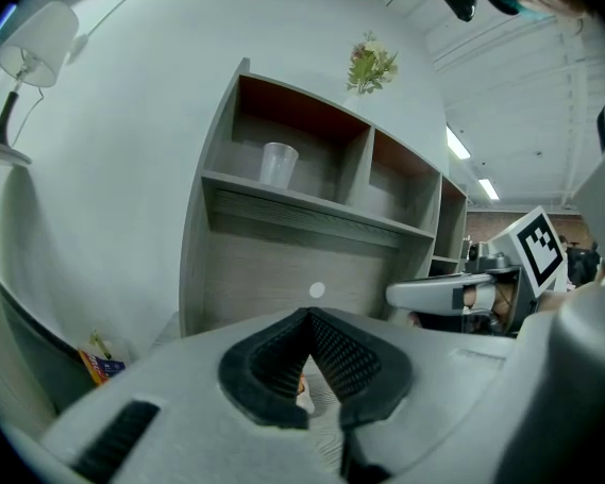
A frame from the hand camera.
- Is the cup at 276,163 less than 40cm out from the lens? Return a boolean.
= True
- Tell me which of the point at 290,288 and the point at 352,179 is more distant from the lens.
= point at 290,288
- Estimate the camera's range to the point at 332,117. Measure in cm. Digits only.
= 30
- Distance, the cup at 276,163 to the point at 324,257? Measure in cm. Digits only.
= 29
- need distance the point at 290,288 to the point at 280,201
Measure in cm. Digits only.
= 24
